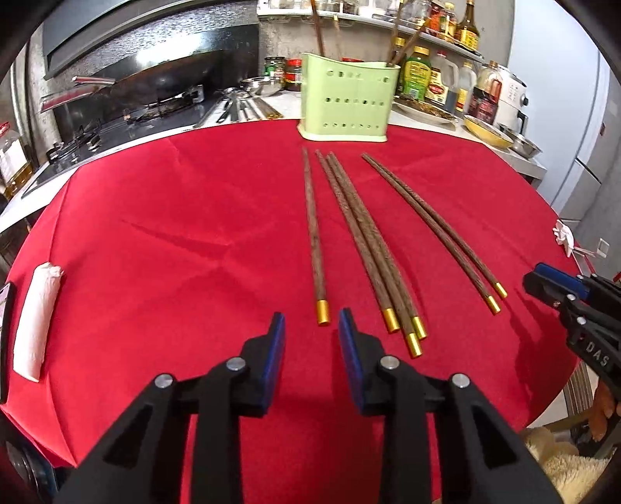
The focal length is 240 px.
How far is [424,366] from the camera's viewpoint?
12.9 centimetres

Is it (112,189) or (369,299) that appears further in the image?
(112,189)

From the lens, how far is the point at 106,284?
0.496ft

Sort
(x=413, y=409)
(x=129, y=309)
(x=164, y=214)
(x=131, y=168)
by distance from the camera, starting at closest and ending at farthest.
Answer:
(x=413, y=409), (x=129, y=309), (x=164, y=214), (x=131, y=168)

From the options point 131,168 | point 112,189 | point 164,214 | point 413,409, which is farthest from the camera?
point 131,168

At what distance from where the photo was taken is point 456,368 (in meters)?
0.13

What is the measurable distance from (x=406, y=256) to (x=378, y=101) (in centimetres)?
25.9

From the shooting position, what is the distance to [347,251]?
7.35 inches

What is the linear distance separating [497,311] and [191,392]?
0.699 ft

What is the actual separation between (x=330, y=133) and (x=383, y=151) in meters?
0.09

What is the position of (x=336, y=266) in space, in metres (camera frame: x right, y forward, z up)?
(0.020, 0.177, -0.004)

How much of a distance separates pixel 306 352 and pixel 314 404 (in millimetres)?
32

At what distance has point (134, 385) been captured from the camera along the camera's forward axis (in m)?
0.11

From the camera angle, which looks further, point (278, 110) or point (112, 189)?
point (278, 110)

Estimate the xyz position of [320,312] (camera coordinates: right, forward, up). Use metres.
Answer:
(0.007, 0.149, -0.032)

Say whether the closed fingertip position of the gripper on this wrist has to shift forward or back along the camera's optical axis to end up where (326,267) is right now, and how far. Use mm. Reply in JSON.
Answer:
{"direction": "forward", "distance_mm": 45}

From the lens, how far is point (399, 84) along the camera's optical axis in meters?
0.64

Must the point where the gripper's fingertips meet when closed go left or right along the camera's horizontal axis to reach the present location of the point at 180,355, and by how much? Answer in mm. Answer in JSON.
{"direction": "left", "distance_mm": 81}

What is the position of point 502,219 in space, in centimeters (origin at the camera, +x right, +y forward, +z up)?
(25.7, 23.9, 5.6)

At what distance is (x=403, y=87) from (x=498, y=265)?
814 mm

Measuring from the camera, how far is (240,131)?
346 millimetres

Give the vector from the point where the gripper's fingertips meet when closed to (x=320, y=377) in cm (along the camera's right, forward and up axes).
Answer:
(0.7, -0.6, -3.2)

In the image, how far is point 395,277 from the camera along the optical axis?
16.8 centimetres

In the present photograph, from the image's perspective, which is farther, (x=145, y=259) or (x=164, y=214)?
(x=164, y=214)

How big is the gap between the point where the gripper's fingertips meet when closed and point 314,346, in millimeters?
18

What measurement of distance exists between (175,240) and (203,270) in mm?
50

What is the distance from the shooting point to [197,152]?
0.975ft
